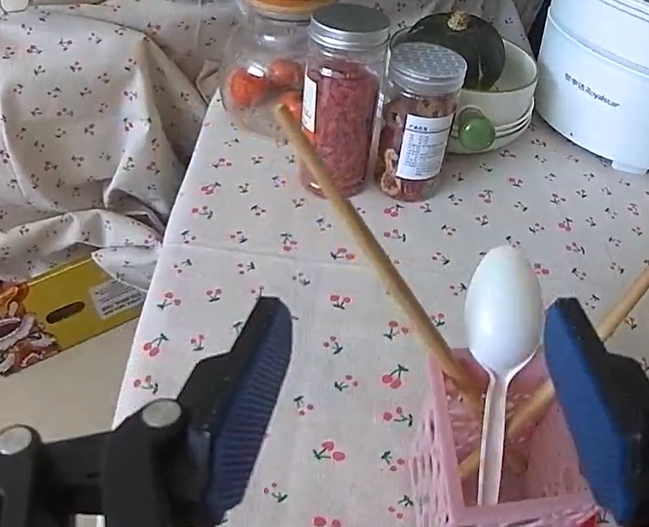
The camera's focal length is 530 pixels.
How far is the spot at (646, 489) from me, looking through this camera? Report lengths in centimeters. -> about 6.4 centimeters
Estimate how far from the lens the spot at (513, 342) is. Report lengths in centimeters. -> about 19.9 centimeters
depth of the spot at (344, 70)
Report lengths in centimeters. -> about 34.7 centimeters
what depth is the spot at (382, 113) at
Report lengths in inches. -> about 15.0 inches
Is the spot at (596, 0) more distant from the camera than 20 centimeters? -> yes
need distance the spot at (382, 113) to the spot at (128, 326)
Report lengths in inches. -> about 19.3 inches
